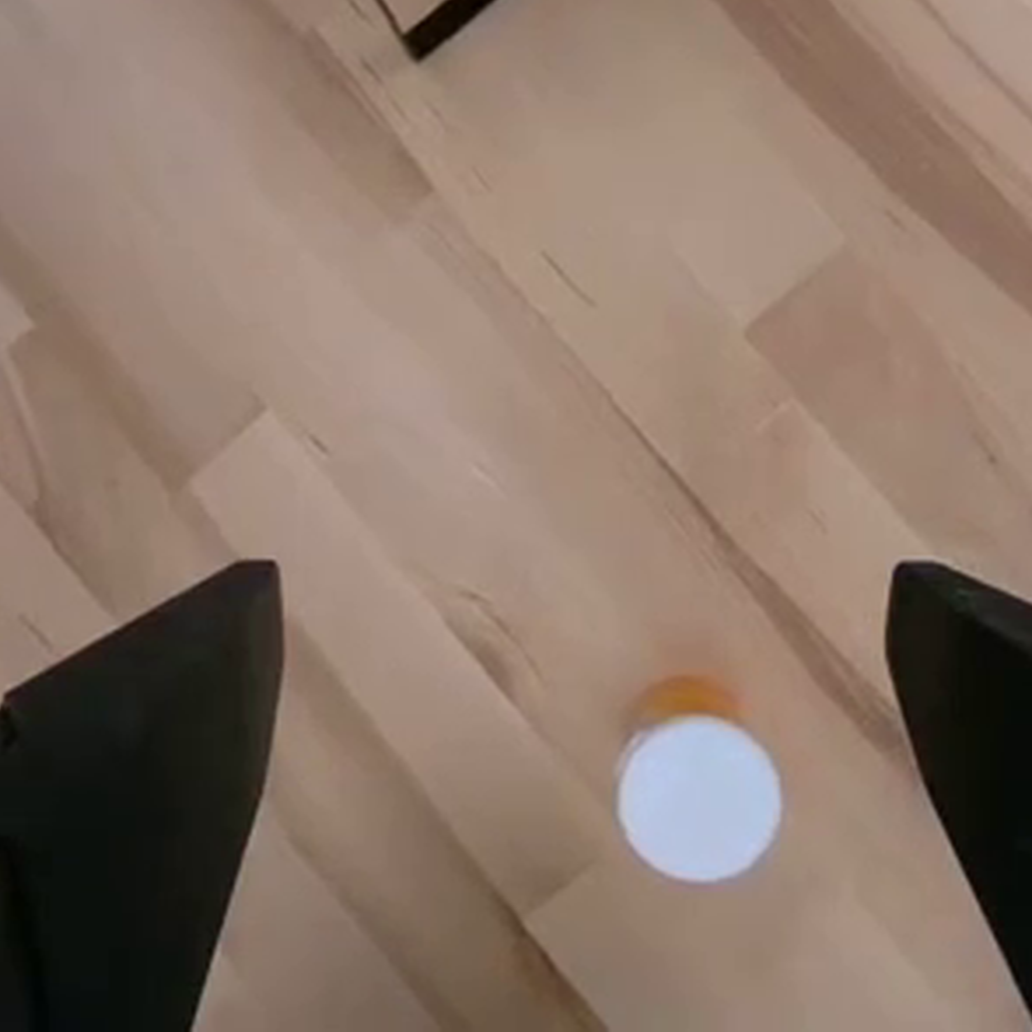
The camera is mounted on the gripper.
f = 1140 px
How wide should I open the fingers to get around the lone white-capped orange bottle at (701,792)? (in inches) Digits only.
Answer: 1.7
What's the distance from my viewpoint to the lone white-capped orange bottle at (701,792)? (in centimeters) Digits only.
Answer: 31.3
